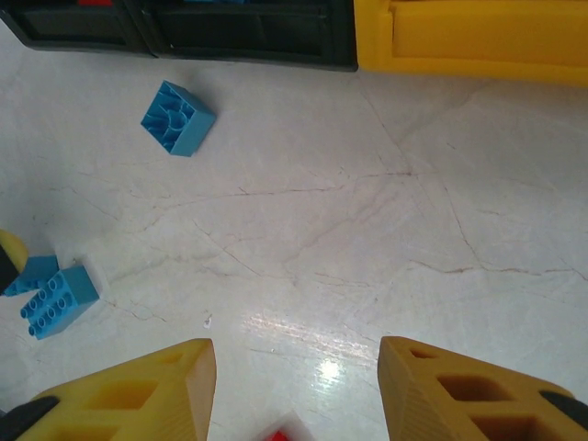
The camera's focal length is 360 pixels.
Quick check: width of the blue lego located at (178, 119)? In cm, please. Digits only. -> 3.7
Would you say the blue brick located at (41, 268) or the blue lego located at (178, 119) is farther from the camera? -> blue brick
